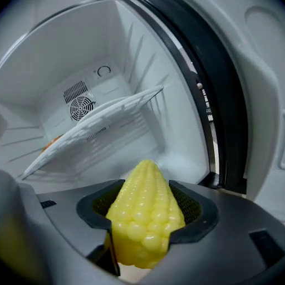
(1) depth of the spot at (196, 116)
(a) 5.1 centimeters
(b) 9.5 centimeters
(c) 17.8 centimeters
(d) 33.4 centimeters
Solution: b
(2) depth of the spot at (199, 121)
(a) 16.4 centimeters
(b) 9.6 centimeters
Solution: b
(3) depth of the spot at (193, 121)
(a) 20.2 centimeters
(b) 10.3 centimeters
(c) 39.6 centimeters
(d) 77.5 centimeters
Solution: b
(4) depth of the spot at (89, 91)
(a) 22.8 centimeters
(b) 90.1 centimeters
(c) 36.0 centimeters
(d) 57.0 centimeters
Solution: a
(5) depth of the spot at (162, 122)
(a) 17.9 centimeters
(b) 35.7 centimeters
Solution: a
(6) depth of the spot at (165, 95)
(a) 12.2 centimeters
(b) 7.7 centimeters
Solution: a
